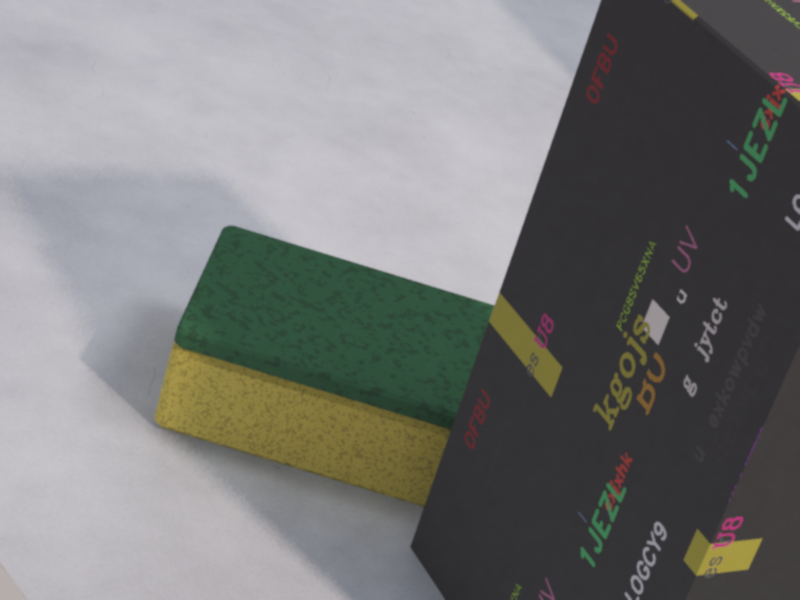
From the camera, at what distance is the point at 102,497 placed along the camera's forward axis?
519mm

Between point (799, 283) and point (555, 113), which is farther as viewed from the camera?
point (555, 113)

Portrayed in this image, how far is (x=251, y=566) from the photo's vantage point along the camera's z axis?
51.1cm

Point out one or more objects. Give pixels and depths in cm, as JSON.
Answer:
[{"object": "sponge", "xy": [321, 364], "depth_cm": 53.9}]

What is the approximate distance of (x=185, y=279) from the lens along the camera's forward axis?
626mm

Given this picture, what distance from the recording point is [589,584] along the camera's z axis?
46.3 cm

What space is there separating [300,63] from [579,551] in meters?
0.37

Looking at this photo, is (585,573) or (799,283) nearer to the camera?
(799,283)

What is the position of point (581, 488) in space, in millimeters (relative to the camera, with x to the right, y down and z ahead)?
(44, 45, 464)

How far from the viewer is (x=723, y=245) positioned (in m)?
0.42

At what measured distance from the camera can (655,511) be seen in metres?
0.44

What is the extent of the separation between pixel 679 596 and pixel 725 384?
0.05 m

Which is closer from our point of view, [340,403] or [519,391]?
[519,391]

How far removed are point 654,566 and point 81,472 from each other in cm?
16.9

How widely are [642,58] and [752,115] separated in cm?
4.1

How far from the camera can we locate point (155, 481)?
0.53m

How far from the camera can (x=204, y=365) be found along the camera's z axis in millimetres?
539

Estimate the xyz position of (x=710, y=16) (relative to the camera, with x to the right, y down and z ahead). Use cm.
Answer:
(6.9, -6.3, 42.5)
